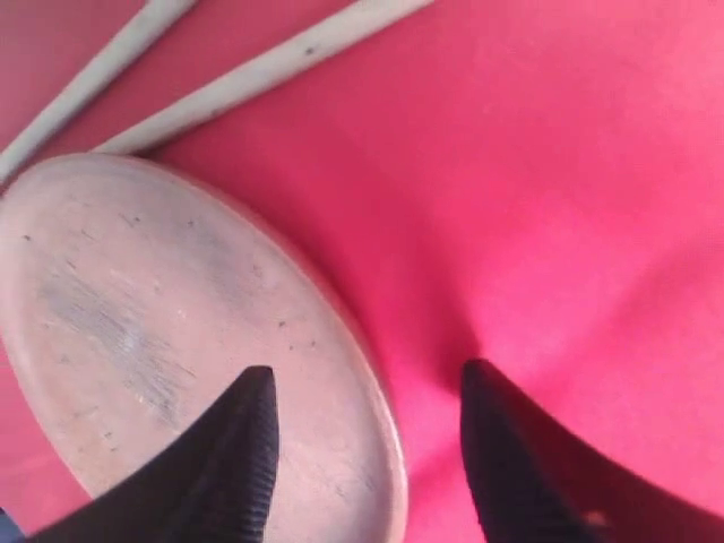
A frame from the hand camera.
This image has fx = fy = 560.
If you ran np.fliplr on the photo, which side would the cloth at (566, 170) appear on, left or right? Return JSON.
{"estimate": "left"}
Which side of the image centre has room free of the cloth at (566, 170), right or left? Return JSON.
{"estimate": "left"}
